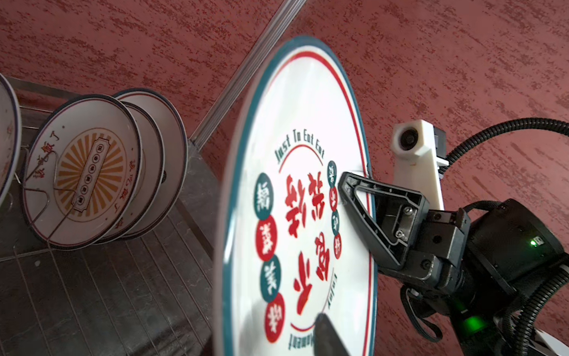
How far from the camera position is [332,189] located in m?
0.186

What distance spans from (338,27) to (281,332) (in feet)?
2.380

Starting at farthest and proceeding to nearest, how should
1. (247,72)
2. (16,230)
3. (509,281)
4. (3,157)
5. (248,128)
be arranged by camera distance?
(247,72) → (16,230) → (509,281) → (3,157) → (248,128)

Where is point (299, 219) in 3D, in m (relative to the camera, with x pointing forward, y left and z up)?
(0.142, -0.007, -0.020)

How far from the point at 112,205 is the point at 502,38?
0.744m

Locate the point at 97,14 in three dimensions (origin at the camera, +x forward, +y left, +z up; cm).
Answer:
(44.3, 31.7, 25.9)

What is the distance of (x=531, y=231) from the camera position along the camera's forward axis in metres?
0.241

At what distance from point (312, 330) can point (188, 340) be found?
1.023ft

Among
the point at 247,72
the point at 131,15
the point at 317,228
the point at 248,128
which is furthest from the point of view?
the point at 247,72

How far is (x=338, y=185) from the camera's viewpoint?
0.641 feet

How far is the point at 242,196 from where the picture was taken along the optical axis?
0.072 m

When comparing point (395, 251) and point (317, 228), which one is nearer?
point (317, 228)

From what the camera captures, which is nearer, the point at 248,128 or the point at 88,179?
the point at 248,128

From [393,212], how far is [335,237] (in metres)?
0.076

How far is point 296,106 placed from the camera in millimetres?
134

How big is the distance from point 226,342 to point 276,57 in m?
0.091

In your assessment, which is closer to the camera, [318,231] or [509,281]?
[318,231]

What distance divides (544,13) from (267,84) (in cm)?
71.5

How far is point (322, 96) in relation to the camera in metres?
0.163

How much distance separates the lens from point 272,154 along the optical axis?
0.114m

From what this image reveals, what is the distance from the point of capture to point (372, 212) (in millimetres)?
229

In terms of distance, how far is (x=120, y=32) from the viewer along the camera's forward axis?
0.489 meters

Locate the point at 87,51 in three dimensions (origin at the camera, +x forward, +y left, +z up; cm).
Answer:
(47.3, 35.7, 21.5)
